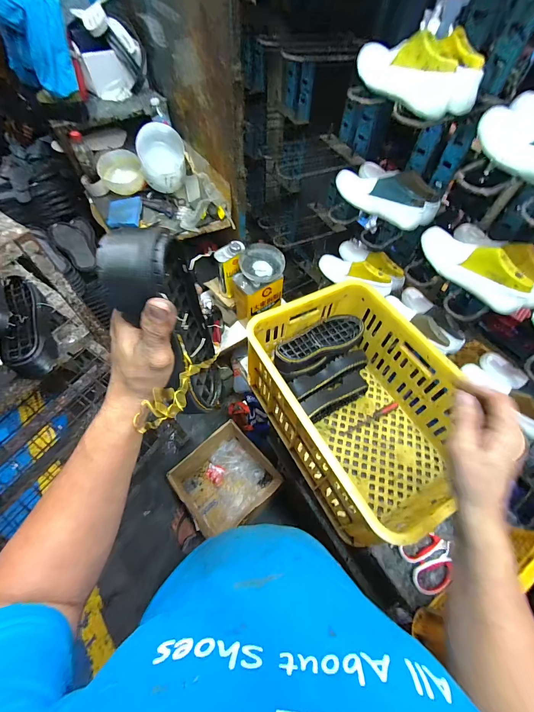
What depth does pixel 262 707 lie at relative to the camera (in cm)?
18.3

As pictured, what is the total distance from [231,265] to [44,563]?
90.4 centimetres

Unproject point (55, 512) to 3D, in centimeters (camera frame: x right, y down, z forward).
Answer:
(-21.1, 15.6, 29.7)

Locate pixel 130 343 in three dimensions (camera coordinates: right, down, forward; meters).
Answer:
(-0.132, -0.012, 0.287)

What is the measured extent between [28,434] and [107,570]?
74.7cm

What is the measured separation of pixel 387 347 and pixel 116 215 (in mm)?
964

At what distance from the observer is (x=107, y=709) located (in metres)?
0.182

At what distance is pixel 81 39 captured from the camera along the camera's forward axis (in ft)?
3.297

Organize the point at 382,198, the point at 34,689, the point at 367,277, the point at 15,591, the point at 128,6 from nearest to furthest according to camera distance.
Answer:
the point at 34,689 < the point at 15,591 < the point at 382,198 < the point at 367,277 < the point at 128,6

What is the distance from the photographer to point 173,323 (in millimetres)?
265

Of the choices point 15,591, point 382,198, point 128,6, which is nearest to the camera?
point 15,591

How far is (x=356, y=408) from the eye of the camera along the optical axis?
0.809 m

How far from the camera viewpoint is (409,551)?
644 millimetres

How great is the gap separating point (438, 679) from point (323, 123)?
1.395 m

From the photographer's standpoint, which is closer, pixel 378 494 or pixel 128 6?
pixel 378 494

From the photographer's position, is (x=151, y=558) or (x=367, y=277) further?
(x=151, y=558)

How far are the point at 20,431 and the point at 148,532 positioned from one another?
0.752 metres

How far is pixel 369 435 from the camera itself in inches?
30.27

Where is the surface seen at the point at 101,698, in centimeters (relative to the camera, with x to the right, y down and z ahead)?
(-10.5, 21.8, 18.9)

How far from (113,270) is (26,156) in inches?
70.70

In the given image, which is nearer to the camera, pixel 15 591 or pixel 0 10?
pixel 15 591

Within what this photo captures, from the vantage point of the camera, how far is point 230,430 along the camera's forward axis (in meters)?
1.372

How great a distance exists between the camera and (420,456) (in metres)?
0.729
